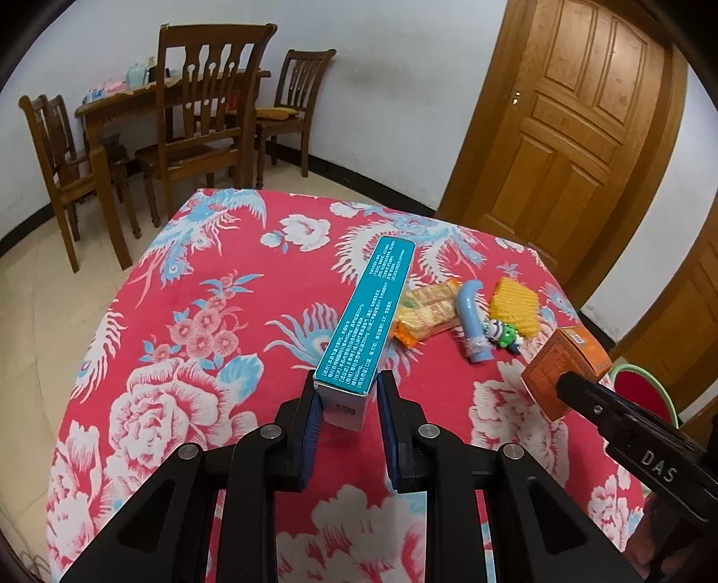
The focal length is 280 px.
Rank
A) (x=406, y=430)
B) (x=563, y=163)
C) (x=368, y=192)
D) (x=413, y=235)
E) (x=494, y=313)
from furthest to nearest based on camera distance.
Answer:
1. (x=368, y=192)
2. (x=563, y=163)
3. (x=413, y=235)
4. (x=494, y=313)
5. (x=406, y=430)

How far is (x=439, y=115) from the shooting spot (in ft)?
3.696

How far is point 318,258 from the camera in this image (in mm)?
273

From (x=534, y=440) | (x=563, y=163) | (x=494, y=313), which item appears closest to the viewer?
(x=534, y=440)

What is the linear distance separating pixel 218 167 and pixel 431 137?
3.484 ft

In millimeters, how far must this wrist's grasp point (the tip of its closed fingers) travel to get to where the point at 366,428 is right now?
58

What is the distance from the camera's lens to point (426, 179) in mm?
1388

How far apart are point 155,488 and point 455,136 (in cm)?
154.3

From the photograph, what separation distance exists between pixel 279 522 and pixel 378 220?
341 mm

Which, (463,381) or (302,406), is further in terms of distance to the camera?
(463,381)

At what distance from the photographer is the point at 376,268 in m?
0.126

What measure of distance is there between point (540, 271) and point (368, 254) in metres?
0.302

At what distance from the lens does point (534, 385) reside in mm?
159

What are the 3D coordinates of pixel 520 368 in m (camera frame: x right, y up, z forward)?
(0.161, -0.059, 0.227)

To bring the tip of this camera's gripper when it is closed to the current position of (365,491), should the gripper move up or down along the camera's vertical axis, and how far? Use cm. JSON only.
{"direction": "down", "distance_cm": 7.5}

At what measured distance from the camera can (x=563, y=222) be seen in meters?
1.157

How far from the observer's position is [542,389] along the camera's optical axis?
0.497 ft

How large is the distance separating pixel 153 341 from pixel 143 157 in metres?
1.070

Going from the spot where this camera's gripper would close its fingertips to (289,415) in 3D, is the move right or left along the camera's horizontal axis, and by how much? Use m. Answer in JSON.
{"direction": "left", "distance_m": 0.021}

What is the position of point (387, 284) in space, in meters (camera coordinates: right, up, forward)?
(0.015, 0.010, 0.120)

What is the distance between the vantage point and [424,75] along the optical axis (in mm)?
1024

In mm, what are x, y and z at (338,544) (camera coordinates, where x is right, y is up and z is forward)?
(-8, -132, 113)

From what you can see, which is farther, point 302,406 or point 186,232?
point 186,232

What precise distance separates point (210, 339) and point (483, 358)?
0.710ft

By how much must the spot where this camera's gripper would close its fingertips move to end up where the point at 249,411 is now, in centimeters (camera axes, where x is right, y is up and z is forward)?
(-6.5, -3.1, 2.7)

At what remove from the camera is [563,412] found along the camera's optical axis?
0.438ft
